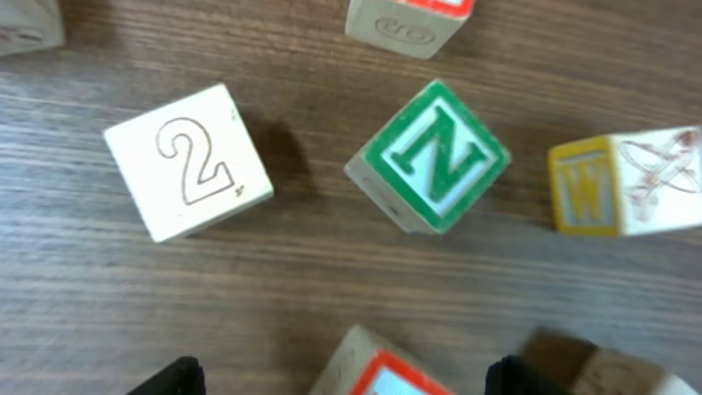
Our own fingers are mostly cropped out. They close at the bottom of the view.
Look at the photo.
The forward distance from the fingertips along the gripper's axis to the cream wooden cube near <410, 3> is 6.0 cm.
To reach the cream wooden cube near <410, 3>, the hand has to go right.
